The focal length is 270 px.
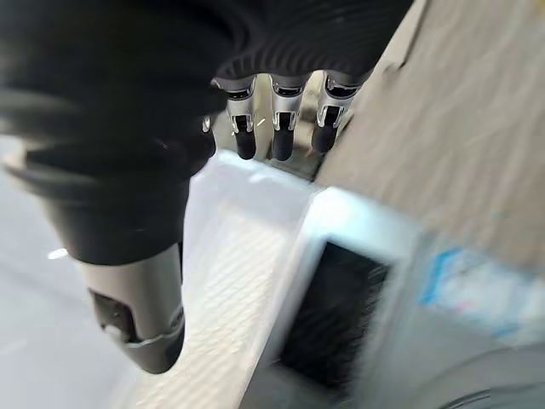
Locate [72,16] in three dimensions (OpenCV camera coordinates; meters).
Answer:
(-0.029, -0.032, 0.042)

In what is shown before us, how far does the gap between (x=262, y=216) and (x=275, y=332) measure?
0.22m

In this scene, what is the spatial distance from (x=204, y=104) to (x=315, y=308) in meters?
0.31

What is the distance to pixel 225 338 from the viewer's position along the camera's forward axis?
42.3 centimetres

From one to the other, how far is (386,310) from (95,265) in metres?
0.33

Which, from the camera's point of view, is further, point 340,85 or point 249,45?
point 340,85

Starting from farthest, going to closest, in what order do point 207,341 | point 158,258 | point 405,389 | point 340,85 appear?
point 207,341 > point 405,389 > point 340,85 > point 158,258

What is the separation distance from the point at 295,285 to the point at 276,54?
0.29 m

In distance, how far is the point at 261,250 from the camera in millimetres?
472

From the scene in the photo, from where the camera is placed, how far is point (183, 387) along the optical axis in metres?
0.40

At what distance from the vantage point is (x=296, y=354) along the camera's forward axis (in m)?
0.32

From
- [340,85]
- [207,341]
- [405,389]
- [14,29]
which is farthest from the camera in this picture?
[207,341]

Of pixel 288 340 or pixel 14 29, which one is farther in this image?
pixel 288 340

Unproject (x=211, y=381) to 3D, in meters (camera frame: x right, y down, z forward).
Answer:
(-0.071, 0.251, 0.404)

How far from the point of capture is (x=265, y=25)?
0.07 m

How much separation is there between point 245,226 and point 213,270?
0.317ft

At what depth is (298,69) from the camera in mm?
88

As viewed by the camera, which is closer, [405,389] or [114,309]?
[114,309]

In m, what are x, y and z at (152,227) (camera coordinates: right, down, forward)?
(-0.026, 0.003, 0.064)

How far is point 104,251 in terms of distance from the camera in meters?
0.06

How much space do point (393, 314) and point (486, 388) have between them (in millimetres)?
136

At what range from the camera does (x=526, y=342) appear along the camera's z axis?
1.004 ft

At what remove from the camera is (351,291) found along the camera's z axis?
324 millimetres
